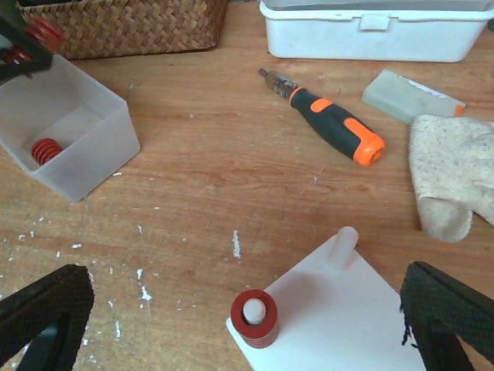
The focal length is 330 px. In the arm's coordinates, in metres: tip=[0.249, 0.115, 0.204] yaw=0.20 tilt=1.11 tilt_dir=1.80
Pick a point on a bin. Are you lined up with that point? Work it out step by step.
Bin: at (84, 145)
Going straight down, the gripper lands at: (267, 357)
Gap right in the picture ~ -0.161 m
Gap up in the picture ~ 0.165 m
Picture right, in the arm's axes = (cos(yaw), sin(yaw)) = (cos(0.20), sin(0.20)) = (0.980, 0.199)
Picture up, in the arm's axes = (-sin(yaw), cos(yaw)) = (-0.199, 0.980)
Move = gap right * picture right + gap up * picture up = -0.161 * (0.980, 0.199) + 0.165 * (-0.199, 0.980) = (-0.191, 0.130) m
Target = tip + move = (0.249, 0.115) + (-0.191, 0.130) = (0.058, 0.245) m
Length of the move = sqrt((-0.191)**2 + 0.130**2) = 0.231 m
Lined up (within 0.02 m)? 0.231 >= 0.02, so no
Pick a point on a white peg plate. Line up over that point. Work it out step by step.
White peg plate: at (357, 328)
Going straight down, the gripper lands at: (267, 357)
Gap right in the picture ~ 0.067 m
Gap up in the picture ~ 0.018 m
Picture right, in the arm's axes = (cos(yaw), sin(yaw)) = (cos(0.20), sin(0.20)) = (0.980, 0.199)
Picture up, in the arm's axes = (-sin(yaw), cos(yaw)) = (-0.199, 0.980)
Move = gap right * picture right + gap up * picture up = 0.067 * (0.980, 0.199) + 0.018 * (-0.199, 0.980) = (0.062, 0.031) m
Target = tip + move = (0.249, 0.115) + (0.062, 0.031) = (0.311, 0.146) m
Length of the move = sqrt(0.062**2 + 0.031**2) = 0.069 m
Lined up to begin with (within 0.02 m)? 0.069 >= 0.02, so no
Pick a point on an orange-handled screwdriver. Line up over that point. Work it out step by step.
Orange-handled screwdriver: at (327, 118)
Going straight down, the gripper lands at: (267, 357)
Gap right in the picture ~ 0.069 m
Gap up in the picture ~ 0.211 m
Picture right, in the arm's axes = (cos(yaw), sin(yaw)) = (cos(0.20), sin(0.20)) = (0.980, 0.199)
Picture up, in the arm's axes = (-sin(yaw), cos(yaw)) = (-0.199, 0.980)
Move = gap right * picture right + gap up * picture up = 0.069 * (0.980, 0.199) + 0.211 * (-0.199, 0.980) = (0.026, 0.221) m
Target = tip + move = (0.249, 0.115) + (0.026, 0.221) = (0.275, 0.336) m
Length of the move = sqrt(0.026**2 + 0.221**2) = 0.223 m
Lined up to begin with (within 0.02 m)? 0.223 >= 0.02, so no
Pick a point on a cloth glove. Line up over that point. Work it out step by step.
Cloth glove: at (463, 171)
Going straight down, the gripper lands at: (267, 357)
Gap right in the picture ~ 0.188 m
Gap up in the picture ~ 0.149 m
Picture right, in the arm's axes = (cos(yaw), sin(yaw)) = (cos(0.20), sin(0.20)) = (0.980, 0.199)
Picture up, in the arm's axes = (-sin(yaw), cos(yaw)) = (-0.199, 0.980)
Move = gap right * picture right + gap up * picture up = 0.188 * (0.980, 0.199) + 0.149 * (-0.199, 0.980) = (0.155, 0.183) m
Target = tip + move = (0.249, 0.115) + (0.155, 0.183) = (0.404, 0.298) m
Length of the move = sqrt(0.155**2 + 0.183**2) = 0.240 m
Lined up to begin with (within 0.02 m)? 0.240 >= 0.02, so no
